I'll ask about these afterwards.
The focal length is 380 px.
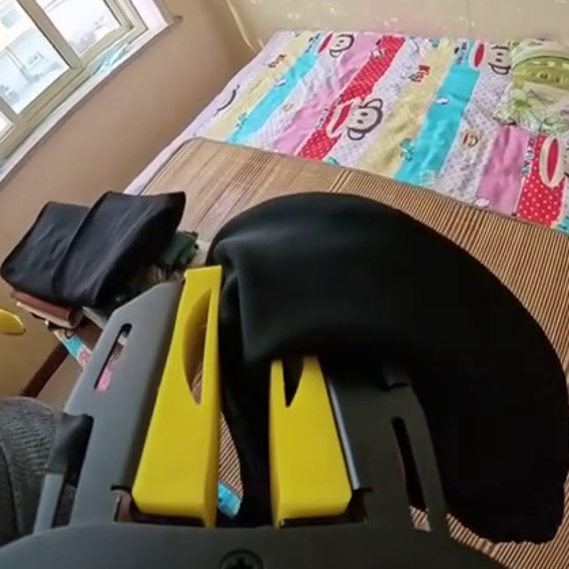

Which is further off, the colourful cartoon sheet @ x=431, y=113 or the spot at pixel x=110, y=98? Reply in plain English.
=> Between the colourful cartoon sheet @ x=431, y=113 and the spot at pixel x=110, y=98, the greater distance from the camera belongs to the spot at pixel x=110, y=98.
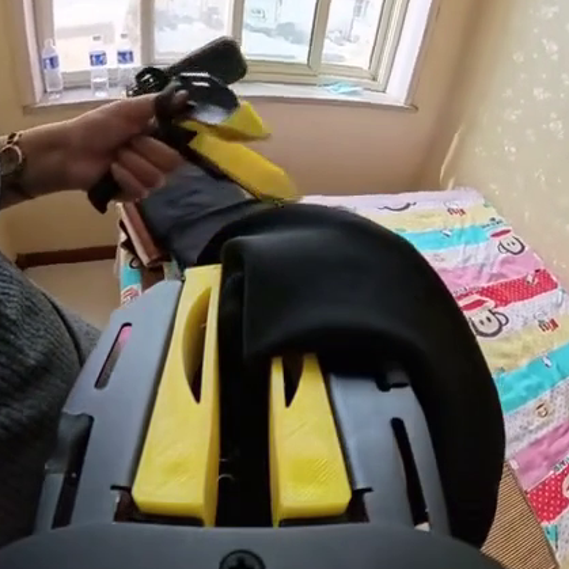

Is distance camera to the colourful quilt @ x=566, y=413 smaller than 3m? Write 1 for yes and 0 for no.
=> 1
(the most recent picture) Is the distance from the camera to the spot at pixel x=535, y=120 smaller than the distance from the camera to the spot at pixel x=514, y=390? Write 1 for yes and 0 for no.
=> 0
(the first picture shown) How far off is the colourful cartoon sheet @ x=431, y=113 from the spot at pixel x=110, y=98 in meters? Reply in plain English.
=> The Euclidean distance from the spot at pixel x=110, y=98 to the colourful cartoon sheet @ x=431, y=113 measures 1.99m.
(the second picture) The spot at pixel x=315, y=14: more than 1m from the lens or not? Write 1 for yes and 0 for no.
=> 1
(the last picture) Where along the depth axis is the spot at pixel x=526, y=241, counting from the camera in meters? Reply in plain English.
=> The spot at pixel x=526, y=241 sits 2.35m from the camera.
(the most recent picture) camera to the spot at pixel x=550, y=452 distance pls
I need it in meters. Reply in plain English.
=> The image puts the spot at pixel x=550, y=452 at a depth of 1.33m.
